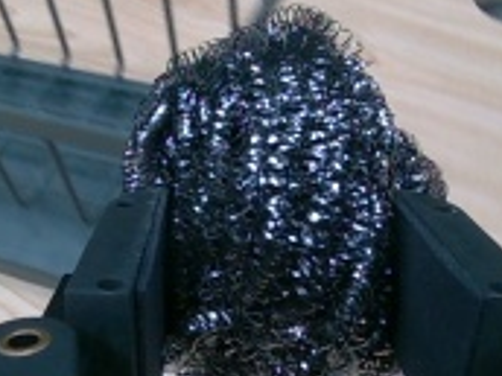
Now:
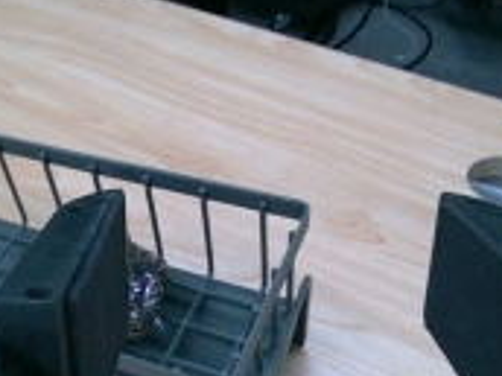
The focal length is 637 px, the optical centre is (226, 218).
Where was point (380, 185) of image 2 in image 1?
[375, 7]
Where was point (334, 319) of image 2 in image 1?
hidden
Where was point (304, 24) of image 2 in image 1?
out of view
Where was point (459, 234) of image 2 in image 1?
on the gripper
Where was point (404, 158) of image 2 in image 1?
out of view
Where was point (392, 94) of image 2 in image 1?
out of view
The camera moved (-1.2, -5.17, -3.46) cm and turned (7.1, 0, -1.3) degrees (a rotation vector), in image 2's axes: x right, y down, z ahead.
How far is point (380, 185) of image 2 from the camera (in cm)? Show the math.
In image 1: (375, 7)
Lens distortion: small
Without the rotation = (375, 7) rotated by (-7.1, 0, 1.3) degrees = (374, 95)
Shift in y = 95 - 185 = -90 px
Pixels from centre = 95 - 218 = -123 px
Depth = (focal length * move down - pixels from centre * move ahead) / shift = (637 * (-5.17) - (-123) * (-3.46)) / (-90) = (-3293.29 - 425.58) / (-90) = -3718.87 / (-90) = 41.3 cm
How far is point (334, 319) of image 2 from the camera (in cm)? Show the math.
In image 1: hidden, so can't triangulate
Estimated depth ~ 33.9 cm
